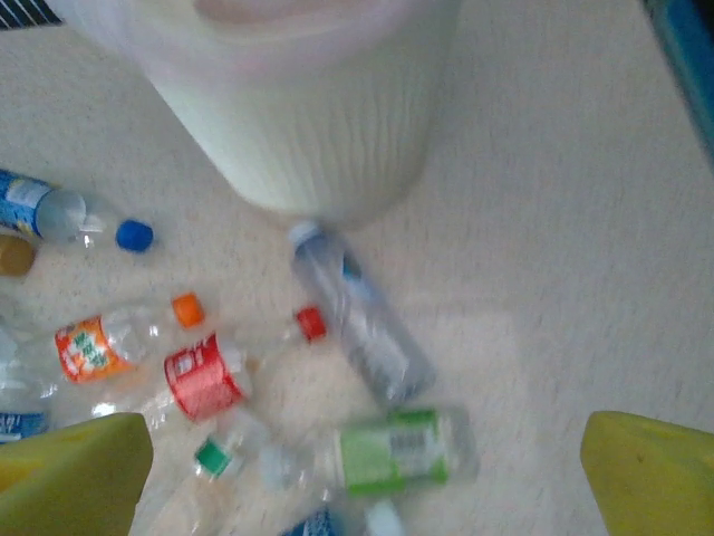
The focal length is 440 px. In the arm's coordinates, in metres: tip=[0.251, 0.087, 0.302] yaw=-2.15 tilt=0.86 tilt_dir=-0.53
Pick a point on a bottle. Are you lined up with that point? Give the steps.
Bottle: pixel (383, 352)
Spot straight below the gripper: (385, 451)
Error right in the picture ≈ 0.000 m
Error up in the picture ≈ 0.071 m
Picture right, in the arm's axes = (cos(yaw), sin(yaw)) = (cos(-2.15), sin(-2.15)) = (-0.547, -0.837)
Picture up, in the arm's axes = (-sin(yaw), cos(yaw)) = (0.837, -0.547)
Move = error right × picture right + error up × picture up = 0.000 × (-0.547, -0.837) + 0.071 × (0.837, -0.547) = (0.059, -0.039) m
Goal = tip + move = (0.251, 0.087) + (0.059, -0.039) = (0.310, 0.048) m
Length of the move = √(0.059² + (-0.039)²) = 0.071 m
Lined up (within 0.02 m)? 0.071 ≥ 0.02, so no
